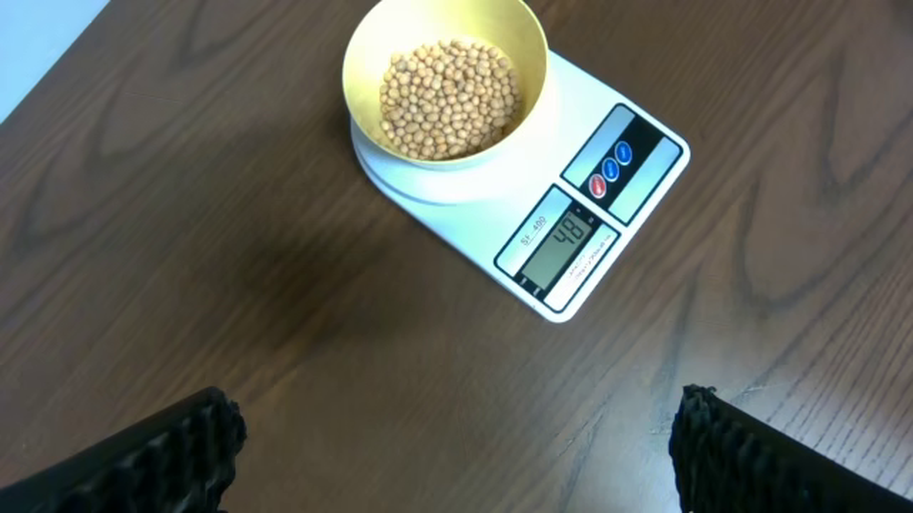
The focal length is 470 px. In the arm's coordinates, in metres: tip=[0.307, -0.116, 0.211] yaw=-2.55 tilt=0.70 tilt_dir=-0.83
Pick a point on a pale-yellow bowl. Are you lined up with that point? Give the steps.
Pale-yellow bowl: at (407, 23)
Going straight down, the gripper lands at: (498, 386)
Offset right in the picture ≈ -0.052 m
Offset up in the picture ≈ 0.223 m
Picture right, in the arm's axes = (cos(yaw), sin(yaw)) = (cos(-2.55), sin(-2.55)) = (-0.830, -0.558)
Picture up, in the arm's axes = (-sin(yaw), cos(yaw)) = (0.558, -0.830)
Move = offset right × picture right + offset up × picture up = -0.052 × (-0.830, -0.558) + 0.223 × (0.558, -0.830) = (0.168, -0.156) m
New position = tip + move = (0.307, -0.116) + (0.168, -0.156) = (0.475, -0.272) m
Length of the move = √(0.168² + (-0.156)²) = 0.229 m
Lined up (within 0.02 m)? 0.229 ≥ 0.02, so no
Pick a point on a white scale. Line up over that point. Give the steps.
White scale: at (544, 211)
Going straight down, the gripper lands at: (498, 386)
Offset right in the picture ≈ 0.032 m
Offset up in the picture ≈ 0.111 m
Picture right, in the arm's axes = (cos(yaw), sin(yaw)) = (cos(-2.55), sin(-2.55)) = (-0.830, -0.558)
Picture up, in the arm's axes = (-sin(yaw), cos(yaw)) = (0.558, -0.830)
Move = offset right × picture right + offset up × picture up = 0.032 × (-0.830, -0.558) + 0.111 × (0.558, -0.830) = (0.035, -0.110) m
New position = tip + move = (0.307, -0.116) + (0.035, -0.110) = (0.342, -0.226) m
Length of the move = √(0.035² + (-0.110)²) = 0.115 m
Lined up before moving (within 0.02 m)? 0.115 ≥ 0.02, so no
